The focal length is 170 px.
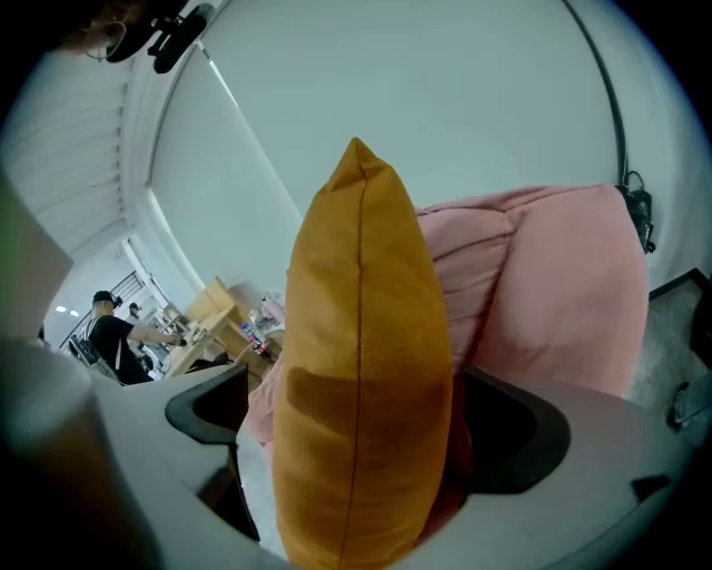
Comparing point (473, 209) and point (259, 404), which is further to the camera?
point (259, 404)

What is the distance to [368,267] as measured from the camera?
0.325 ft

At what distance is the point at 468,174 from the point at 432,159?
6.05 inches

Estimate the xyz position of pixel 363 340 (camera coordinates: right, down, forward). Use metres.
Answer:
(0.004, 0.031, 0.092)

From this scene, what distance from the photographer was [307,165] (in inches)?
25.37

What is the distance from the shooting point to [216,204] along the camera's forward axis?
0.909 m

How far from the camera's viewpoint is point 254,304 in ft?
4.749

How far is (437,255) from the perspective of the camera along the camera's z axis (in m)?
0.205

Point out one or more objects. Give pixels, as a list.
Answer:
- pillow (362,367)

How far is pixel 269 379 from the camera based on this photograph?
483mm

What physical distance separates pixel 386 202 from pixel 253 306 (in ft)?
5.639

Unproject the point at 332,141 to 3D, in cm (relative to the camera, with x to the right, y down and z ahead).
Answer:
(-9.7, -58.6, 56.3)

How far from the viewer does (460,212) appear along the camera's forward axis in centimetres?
18.6

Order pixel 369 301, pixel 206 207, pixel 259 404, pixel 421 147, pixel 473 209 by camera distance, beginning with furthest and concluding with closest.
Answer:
pixel 206 207
pixel 421 147
pixel 259 404
pixel 473 209
pixel 369 301

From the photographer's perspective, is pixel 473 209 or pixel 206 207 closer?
pixel 473 209

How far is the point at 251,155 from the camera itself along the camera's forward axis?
0.691 meters

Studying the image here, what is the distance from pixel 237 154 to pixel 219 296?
3.646 feet

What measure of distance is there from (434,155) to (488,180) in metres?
0.239
